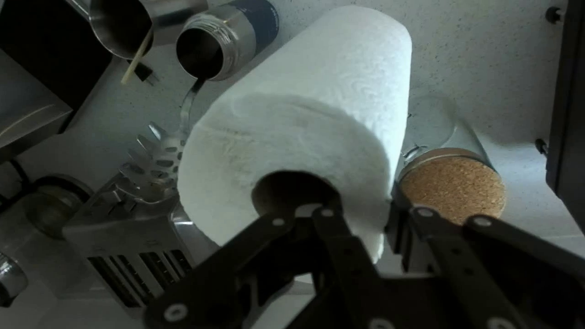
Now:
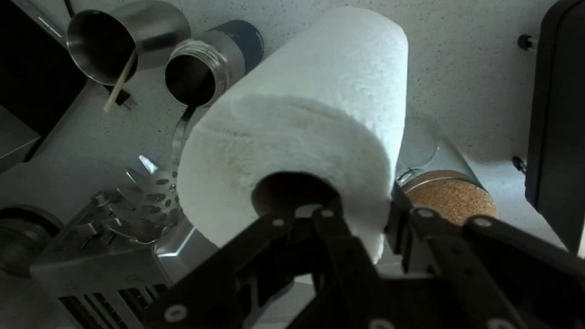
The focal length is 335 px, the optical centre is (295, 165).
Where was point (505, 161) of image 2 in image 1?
[527, 144]
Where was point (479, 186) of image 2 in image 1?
[487, 165]
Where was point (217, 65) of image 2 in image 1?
[227, 40]
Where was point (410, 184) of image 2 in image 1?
[416, 160]
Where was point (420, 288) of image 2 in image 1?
on the gripper
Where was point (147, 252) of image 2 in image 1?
[164, 219]
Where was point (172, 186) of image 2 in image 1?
[180, 156]
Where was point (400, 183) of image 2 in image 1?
[406, 159]
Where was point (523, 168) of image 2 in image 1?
[545, 151]
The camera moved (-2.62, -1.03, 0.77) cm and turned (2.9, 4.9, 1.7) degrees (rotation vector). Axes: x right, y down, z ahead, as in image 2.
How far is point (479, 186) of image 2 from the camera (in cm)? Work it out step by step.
Match in image 1: (487, 165)
Lens distortion: small
Without the rotation = (487, 165) rotated by (-2.9, -4.9, -1.7) degrees = (451, 177)
Disparity in x = 451 - 479 = -28 px
Pixels from centre = 451 - 295 = 156 px
Depth = (focal length * move right - pixels from centre * move ahead) / disparity = (335 * (-2.62) - 156 * 0.77) / (-28) = (-877.7 - 120.12) / (-28) = -997.82 / (-28) = 35.6 cm
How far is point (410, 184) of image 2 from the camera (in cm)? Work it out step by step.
Match in image 1: (416, 160)
Lens distortion: small
Without the rotation = (416, 160) rotated by (-2.9, -4.9, -1.7) degrees = (385, 174)
Disparity in x = 385 - 410 = -25 px
Pixels from centre = 385 - 295 = 90 px
Depth = (focal length * move right - pixels from centre * move ahead) / disparity = (335 * (-2.62) - 90 * 0.77) / (-25) = (-877.7 - 69.3) / (-25) = -947 / (-25) = 37.9 cm
